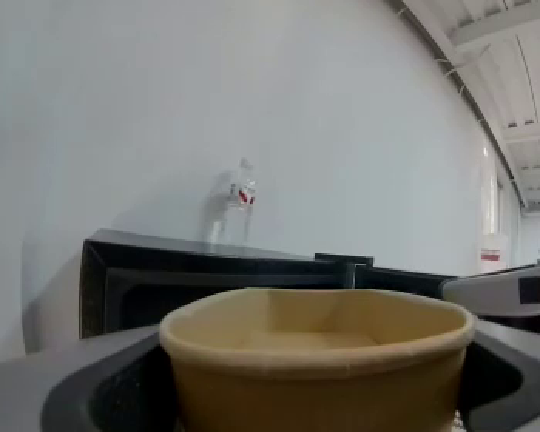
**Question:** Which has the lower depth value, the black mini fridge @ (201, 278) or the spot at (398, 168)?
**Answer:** The black mini fridge @ (201, 278) is the nearer one.

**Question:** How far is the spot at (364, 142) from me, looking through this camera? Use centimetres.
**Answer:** I'd say 94.6 cm.

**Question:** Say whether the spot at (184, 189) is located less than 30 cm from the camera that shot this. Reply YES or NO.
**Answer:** NO

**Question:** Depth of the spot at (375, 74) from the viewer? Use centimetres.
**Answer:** 102.0 cm.

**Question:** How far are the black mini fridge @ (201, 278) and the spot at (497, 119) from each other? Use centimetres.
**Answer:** I'd say 379.3 cm.

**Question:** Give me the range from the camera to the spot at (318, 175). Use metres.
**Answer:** Maybe 0.814 m.

